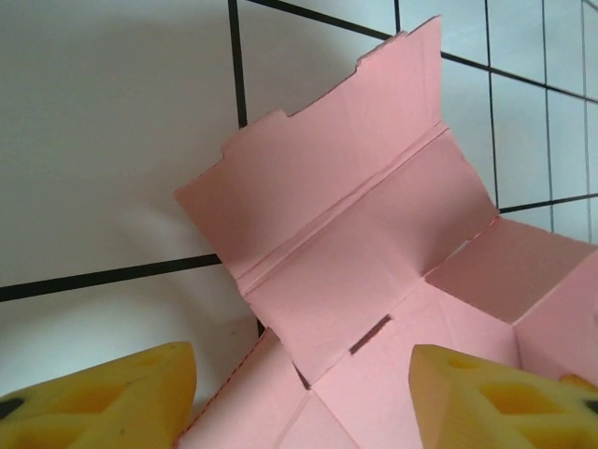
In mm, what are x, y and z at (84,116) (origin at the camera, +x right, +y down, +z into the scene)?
(-64, -33, 110)

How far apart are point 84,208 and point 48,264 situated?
0.74 inches

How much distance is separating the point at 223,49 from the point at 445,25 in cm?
15.7

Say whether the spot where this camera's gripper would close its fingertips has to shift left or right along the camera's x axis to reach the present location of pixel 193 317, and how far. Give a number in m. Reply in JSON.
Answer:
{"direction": "left", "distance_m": 0.038}

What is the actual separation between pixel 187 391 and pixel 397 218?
0.090 m

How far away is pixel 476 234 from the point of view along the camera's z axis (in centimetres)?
14.8

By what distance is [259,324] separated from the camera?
146 mm

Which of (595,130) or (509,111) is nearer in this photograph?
(509,111)

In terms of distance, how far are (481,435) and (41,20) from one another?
0.477 feet

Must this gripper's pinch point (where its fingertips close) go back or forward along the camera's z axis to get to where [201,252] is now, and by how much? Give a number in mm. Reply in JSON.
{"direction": "forward", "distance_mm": 39}

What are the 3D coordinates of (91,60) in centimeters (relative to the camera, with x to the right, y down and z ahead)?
(-6.3, -5.1, 11.1)

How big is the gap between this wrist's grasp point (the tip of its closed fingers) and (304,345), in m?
0.038

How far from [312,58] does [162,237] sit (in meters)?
0.101

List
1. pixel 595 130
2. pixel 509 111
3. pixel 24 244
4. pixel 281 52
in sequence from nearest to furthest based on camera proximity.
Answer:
1. pixel 24 244
2. pixel 281 52
3. pixel 509 111
4. pixel 595 130

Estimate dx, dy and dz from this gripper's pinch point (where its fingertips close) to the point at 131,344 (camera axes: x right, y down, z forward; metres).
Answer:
(-0.055, 0.004, 0.024)

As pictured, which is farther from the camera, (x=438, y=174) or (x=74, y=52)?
(x=438, y=174)

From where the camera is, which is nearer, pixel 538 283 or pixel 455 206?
pixel 538 283

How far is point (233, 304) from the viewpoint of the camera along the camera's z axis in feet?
0.458

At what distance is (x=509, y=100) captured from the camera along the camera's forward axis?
27.5 cm

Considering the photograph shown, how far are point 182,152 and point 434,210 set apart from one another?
95 millimetres

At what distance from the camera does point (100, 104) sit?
113mm

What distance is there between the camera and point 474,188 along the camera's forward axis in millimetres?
144

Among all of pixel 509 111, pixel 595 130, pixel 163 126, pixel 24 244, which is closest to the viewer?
pixel 24 244

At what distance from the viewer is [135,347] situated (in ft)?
0.391

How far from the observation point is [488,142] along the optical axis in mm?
256

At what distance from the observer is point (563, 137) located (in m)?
0.341

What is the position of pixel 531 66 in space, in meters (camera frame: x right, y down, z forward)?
(0.191, -0.130, 0.299)
